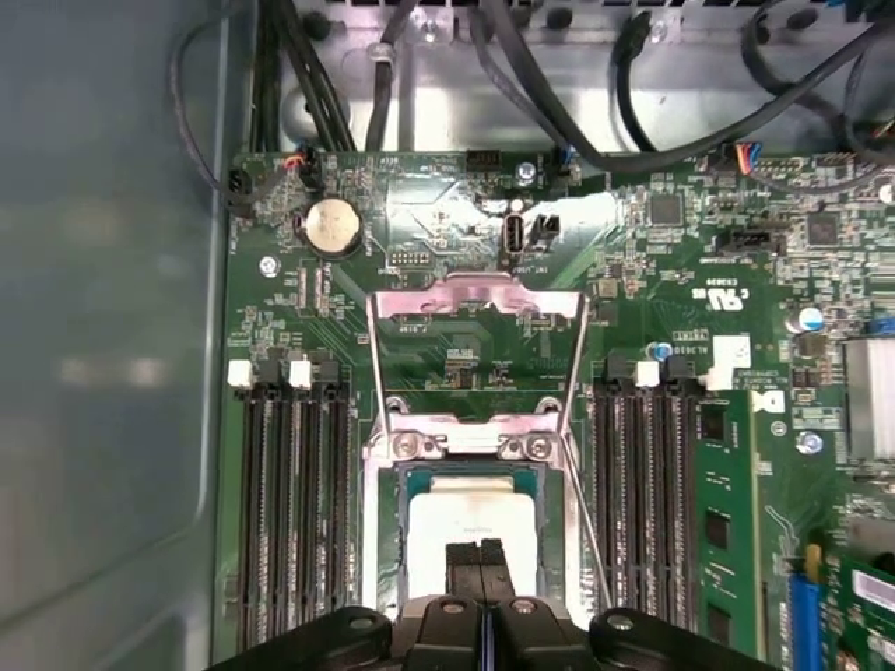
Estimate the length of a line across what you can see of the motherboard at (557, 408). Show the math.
True size ≈ 23.1 cm
Opposite edges: (223, 402), (885, 415)
Size in the image = sqrt((885 - 223)^2 + (415 - 402)^2) = 662 px
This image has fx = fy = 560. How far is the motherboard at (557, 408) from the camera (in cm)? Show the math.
Depth = focal length * true size / size in the image = 560 * 23.1 / 662 = 19.5 cm
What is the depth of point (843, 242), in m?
0.203
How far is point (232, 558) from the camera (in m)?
0.194
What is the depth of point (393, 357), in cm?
20.1
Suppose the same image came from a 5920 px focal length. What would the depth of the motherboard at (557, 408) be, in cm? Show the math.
Depth = focal length * true size / size in the image = 5920 * 23.1 / 662 = 206.6 cm
